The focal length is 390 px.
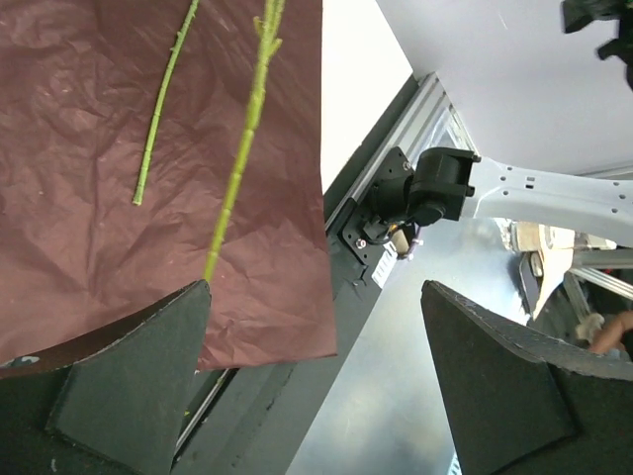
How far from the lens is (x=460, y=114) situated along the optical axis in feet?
2.489

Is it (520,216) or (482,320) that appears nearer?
(482,320)

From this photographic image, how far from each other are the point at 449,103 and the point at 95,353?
0.786 meters

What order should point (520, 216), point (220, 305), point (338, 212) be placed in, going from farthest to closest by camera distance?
point (338, 212), point (520, 216), point (220, 305)

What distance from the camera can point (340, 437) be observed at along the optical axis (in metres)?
0.504

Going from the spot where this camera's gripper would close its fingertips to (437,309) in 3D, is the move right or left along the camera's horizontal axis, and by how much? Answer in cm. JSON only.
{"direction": "right", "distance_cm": 4.1}

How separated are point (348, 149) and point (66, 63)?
0.346 m

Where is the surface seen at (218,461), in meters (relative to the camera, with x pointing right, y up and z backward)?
(-0.103, -0.222, -0.393)

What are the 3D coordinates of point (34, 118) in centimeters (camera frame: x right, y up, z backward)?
(-22.9, 10.1, -30.8)

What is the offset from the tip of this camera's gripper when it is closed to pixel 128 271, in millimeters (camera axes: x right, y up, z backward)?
(-169, -8, -196)

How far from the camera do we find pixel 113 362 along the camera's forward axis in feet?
0.263

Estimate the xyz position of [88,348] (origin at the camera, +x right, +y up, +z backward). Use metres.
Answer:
(-0.049, -0.022, -0.082)

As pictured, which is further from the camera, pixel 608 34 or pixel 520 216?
pixel 608 34

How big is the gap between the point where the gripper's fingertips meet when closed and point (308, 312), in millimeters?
316

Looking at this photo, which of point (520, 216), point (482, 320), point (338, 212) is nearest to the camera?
point (482, 320)

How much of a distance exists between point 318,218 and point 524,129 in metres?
0.479

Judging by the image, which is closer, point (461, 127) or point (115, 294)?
point (115, 294)

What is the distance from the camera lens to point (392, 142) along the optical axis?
620 mm

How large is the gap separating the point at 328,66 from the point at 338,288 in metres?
0.308

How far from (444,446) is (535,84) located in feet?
2.085

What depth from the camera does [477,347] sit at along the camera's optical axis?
9.7 centimetres

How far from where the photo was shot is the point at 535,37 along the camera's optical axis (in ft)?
1.958

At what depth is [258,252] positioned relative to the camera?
1.422 ft

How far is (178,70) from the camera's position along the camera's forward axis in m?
0.391

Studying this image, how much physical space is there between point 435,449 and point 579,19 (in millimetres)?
626

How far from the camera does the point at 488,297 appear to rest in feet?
2.619

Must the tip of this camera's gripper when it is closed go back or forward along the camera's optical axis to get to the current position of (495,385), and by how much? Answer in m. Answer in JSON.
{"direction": "back", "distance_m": 0.063}
